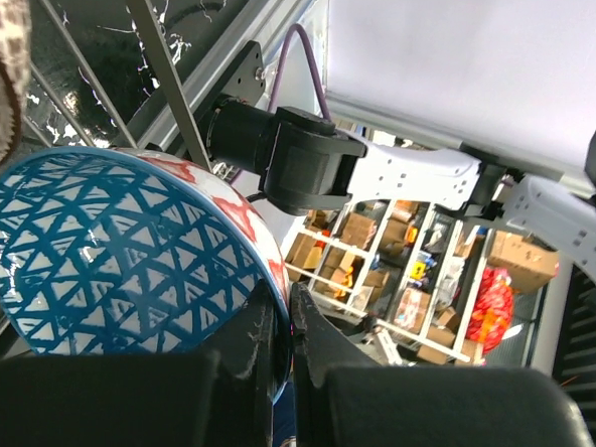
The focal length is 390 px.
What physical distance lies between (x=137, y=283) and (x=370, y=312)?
3757 millimetres

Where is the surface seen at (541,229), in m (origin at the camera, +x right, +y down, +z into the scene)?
(0.268, 0.006, 0.434)

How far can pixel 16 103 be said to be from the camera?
8.4 centimetres

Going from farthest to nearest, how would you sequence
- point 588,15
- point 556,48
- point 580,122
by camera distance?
point 580,122 > point 556,48 > point 588,15

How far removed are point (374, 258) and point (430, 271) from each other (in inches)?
22.96

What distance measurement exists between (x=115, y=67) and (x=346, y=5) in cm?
43.3

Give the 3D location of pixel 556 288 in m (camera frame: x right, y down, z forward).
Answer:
(2.487, 0.627, 3.781)

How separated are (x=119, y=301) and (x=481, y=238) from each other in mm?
4104

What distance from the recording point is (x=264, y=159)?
37.6cm

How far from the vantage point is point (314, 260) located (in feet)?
12.115

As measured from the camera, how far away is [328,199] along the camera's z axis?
36.2 centimetres

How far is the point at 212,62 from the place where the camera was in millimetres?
380

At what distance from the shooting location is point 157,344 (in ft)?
0.547

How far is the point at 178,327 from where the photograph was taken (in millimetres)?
163

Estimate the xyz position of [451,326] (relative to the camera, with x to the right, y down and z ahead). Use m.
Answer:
(1.408, 0.949, 3.599)

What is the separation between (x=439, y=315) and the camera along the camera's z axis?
3639 millimetres

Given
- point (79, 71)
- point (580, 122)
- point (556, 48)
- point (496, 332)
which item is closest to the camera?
point (79, 71)

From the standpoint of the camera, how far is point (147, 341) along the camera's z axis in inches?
6.50

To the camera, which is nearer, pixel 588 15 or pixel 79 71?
pixel 79 71

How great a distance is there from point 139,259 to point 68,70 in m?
0.145

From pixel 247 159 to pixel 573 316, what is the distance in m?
4.251

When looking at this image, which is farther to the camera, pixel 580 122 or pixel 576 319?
pixel 576 319

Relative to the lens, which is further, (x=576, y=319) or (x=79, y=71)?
(x=576, y=319)
